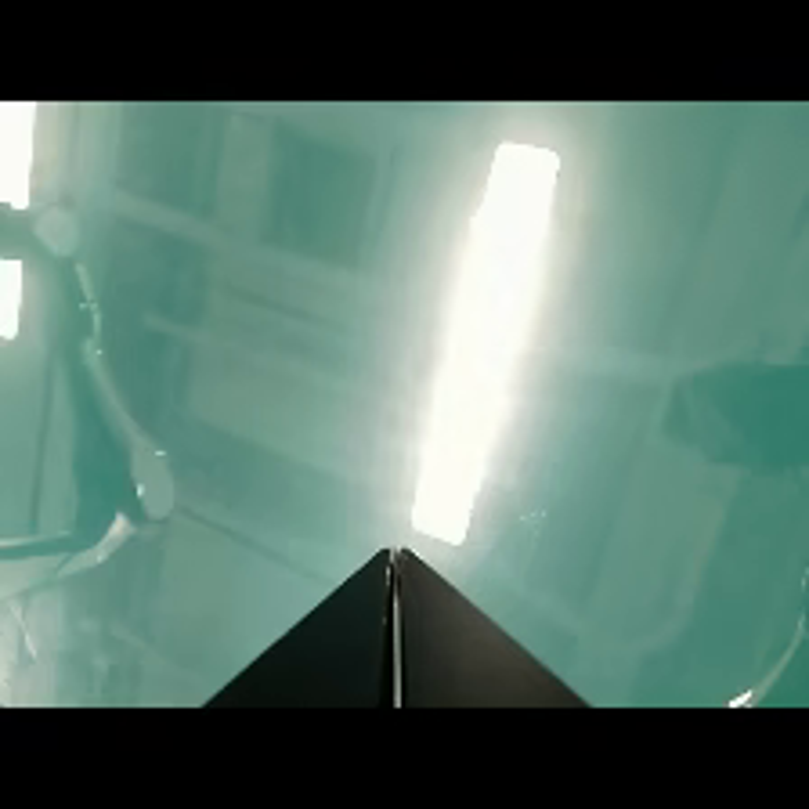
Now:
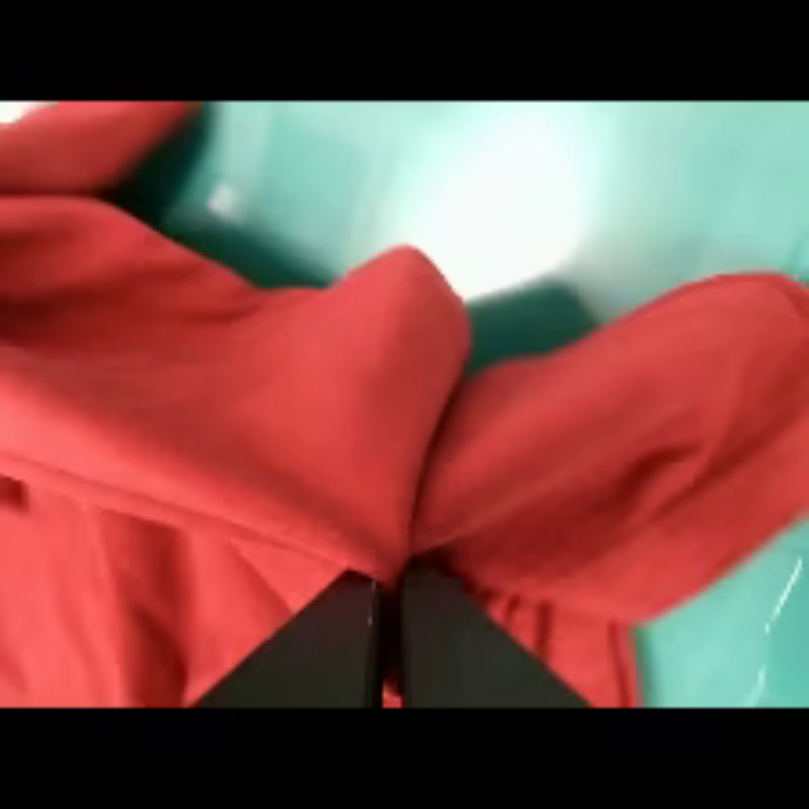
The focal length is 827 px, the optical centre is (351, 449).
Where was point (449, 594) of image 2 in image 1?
on the gripper
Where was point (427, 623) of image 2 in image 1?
on the gripper
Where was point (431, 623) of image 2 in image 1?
on the gripper
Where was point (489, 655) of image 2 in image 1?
on the gripper
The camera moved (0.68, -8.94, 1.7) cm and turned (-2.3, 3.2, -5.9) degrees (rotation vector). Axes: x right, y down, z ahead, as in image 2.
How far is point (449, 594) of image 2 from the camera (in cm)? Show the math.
Match in image 1: it moves with the camera, so can't triangulate
Depth: about 14.4 cm
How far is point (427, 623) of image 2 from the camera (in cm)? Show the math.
Match in image 1: it moves with the camera, so can't triangulate
Depth: about 13.1 cm
